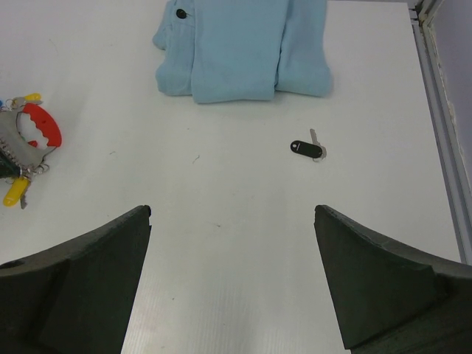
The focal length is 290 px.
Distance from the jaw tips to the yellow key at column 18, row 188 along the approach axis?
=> about 177 mm
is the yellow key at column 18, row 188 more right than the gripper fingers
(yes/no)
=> no
